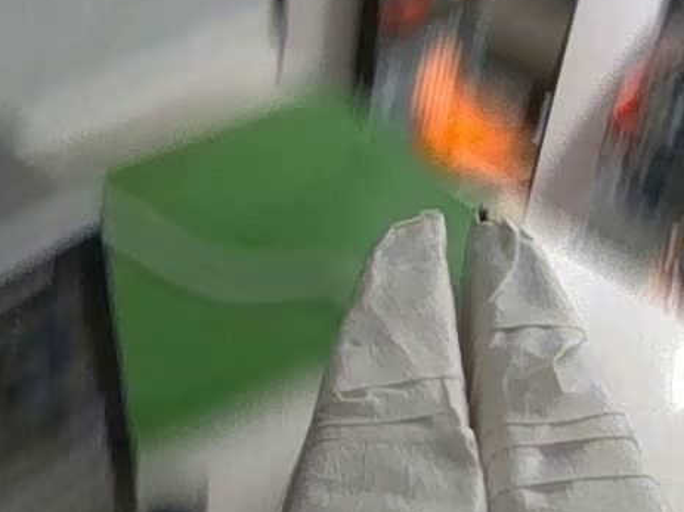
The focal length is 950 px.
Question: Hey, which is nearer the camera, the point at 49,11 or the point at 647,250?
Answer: the point at 49,11

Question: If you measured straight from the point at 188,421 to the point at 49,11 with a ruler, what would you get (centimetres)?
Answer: Estimated: 35.7 centimeters.

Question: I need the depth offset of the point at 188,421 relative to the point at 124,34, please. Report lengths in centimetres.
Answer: Approximately -20.3 centimeters.

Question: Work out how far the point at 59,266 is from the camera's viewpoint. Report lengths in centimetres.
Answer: Close to 37.1 centimeters.

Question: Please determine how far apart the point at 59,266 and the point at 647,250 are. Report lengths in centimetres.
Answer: Roughly 116.2 centimeters.

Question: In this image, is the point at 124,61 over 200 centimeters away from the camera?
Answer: No

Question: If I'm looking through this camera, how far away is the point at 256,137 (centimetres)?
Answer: Estimated at 88.4 centimeters.

